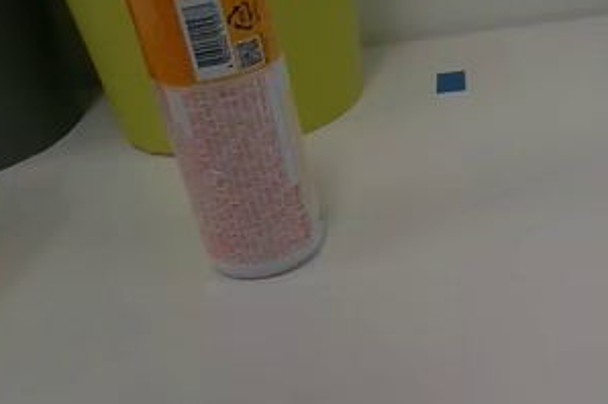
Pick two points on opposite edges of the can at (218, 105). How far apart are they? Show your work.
Physical size ~ 4.8 cm
Endpoints: (165, 119), (288, 88)
Size in the image = sqrt((288 - 165)**2 + (119 - 88)**2) = 127 px
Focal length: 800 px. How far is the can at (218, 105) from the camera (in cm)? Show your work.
Distance from the camera = focal length * physical size / size in the image = 800 * 4.8 / 127 = 30.2 cm
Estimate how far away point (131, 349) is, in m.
0.311
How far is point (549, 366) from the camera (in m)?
0.271
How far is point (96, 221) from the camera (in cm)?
41.3
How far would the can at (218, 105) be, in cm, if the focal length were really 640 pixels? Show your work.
Distance from the camera = focal length * physical size / size in the image = 640 * 4.8 / 127 = 24.2 cm
